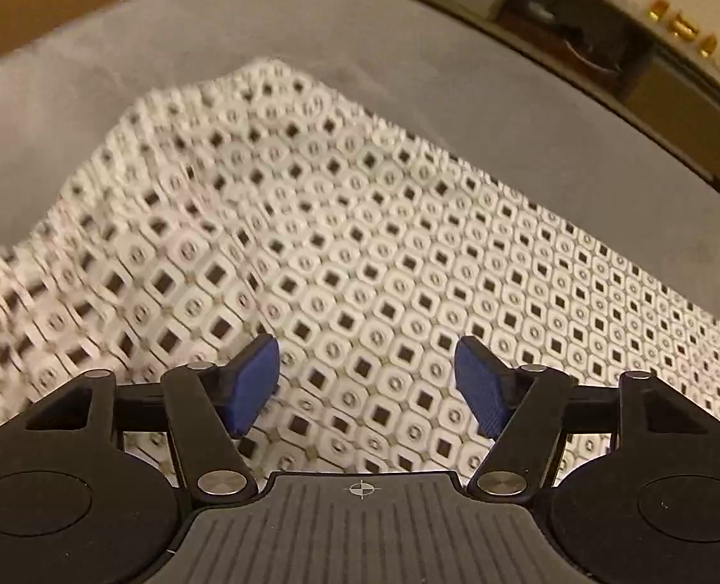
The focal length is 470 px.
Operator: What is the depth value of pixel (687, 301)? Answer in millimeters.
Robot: 320 millimeters
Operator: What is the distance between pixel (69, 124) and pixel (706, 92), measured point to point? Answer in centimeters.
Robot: 165.6 centimeters
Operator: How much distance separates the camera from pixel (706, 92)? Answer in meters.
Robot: 1.123 meters
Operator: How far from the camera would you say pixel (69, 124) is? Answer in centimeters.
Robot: 24.7 centimeters
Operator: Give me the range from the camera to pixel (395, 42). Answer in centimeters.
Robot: 41.3 centimeters
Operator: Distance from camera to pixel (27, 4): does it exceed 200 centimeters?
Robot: no
